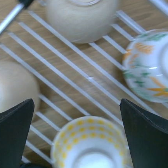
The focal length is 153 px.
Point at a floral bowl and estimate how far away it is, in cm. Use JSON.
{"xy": [163, 66], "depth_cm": 19.7}
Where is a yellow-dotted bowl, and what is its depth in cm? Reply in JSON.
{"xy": [89, 151], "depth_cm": 19.2}
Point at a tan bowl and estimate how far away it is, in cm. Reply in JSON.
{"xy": [81, 12], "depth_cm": 18.8}
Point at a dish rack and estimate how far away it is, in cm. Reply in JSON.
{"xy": [73, 72], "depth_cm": 28.9}
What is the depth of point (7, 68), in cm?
20.0
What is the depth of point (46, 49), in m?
0.29
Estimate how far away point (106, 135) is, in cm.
21.0
